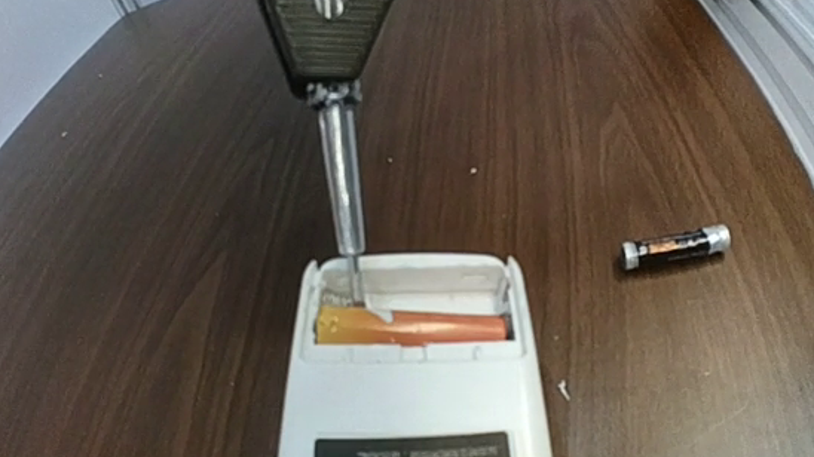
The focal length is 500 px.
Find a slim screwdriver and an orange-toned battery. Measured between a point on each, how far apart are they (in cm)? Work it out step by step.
Slim screwdriver: at (343, 195), depth ≈ 11.7 cm
Orange-toned battery: at (428, 327), depth ≈ 10.9 cm
Gap in the image plane ≈ 3.6 cm
Depth gap = 11.7 − 10.9 = 0.8 cm
Distance = √(gap in the image plane² + depth gap²) = √(3.6² + 0.8²) = 3.7 cm
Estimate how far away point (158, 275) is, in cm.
22.7
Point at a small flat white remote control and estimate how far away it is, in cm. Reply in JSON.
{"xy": [413, 436], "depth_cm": 8.9}
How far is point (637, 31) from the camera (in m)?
0.268
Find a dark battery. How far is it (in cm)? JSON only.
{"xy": [676, 248], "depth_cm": 16.0}
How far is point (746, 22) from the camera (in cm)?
25.2
